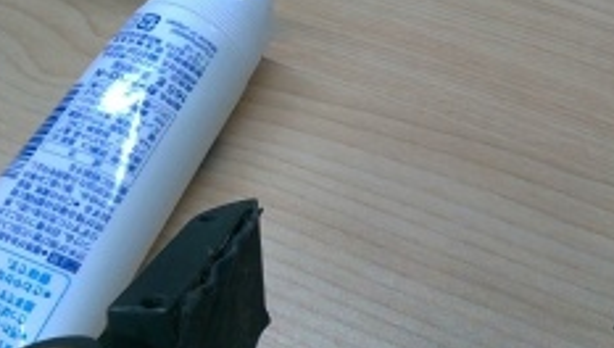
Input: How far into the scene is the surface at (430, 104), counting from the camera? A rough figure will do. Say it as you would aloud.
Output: nineteen centimetres
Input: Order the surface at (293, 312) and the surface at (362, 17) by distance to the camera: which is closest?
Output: the surface at (293, 312)
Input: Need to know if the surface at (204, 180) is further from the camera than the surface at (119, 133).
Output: yes
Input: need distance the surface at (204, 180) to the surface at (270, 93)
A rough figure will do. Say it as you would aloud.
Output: four centimetres
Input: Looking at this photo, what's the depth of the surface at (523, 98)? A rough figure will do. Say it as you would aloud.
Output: nineteen centimetres
